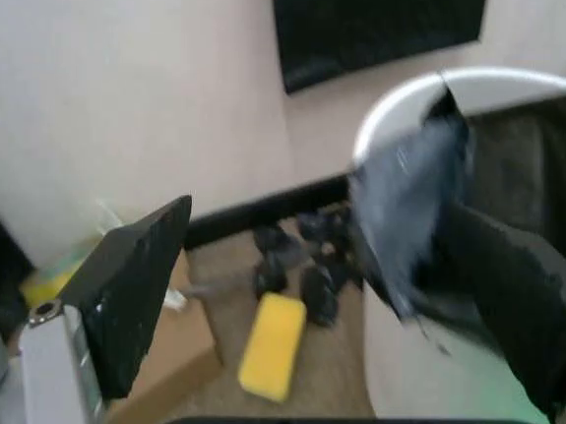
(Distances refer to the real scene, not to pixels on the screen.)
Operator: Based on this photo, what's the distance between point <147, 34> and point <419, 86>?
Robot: 33.6 centimetres.
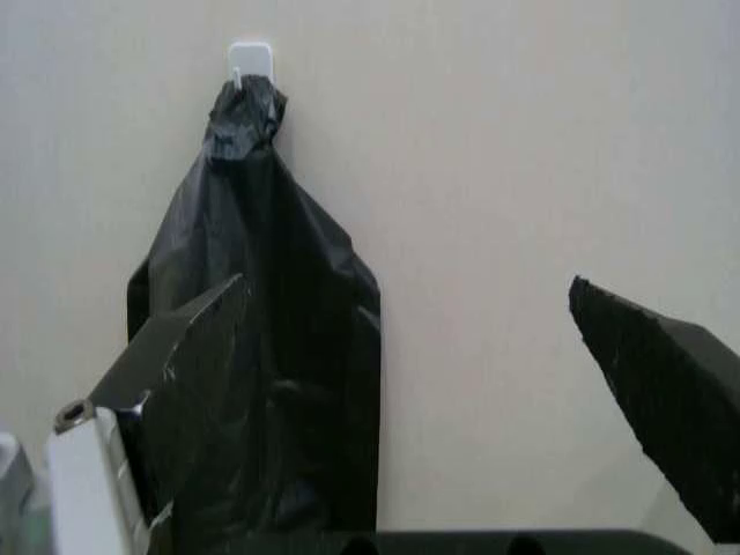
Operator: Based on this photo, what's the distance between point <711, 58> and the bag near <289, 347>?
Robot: 47.1 centimetres.
